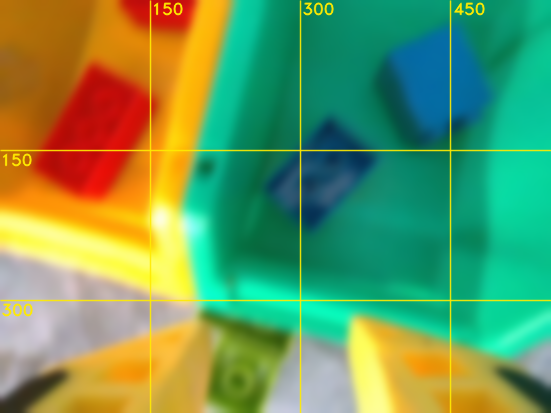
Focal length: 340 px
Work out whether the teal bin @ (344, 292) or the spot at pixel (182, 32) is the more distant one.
the spot at pixel (182, 32)
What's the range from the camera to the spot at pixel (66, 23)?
0.178 metres
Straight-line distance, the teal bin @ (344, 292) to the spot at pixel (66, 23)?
0.197 metres
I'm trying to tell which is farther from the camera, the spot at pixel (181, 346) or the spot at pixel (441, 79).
the spot at pixel (441, 79)
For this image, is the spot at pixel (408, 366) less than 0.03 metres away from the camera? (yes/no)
no
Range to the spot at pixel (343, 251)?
0.173 metres
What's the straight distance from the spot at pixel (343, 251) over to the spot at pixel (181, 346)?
0.114 metres
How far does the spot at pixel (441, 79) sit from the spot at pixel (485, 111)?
0.031 metres
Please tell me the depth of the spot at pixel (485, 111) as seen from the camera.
0.154 metres
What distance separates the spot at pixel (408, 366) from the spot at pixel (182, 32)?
0.191 metres
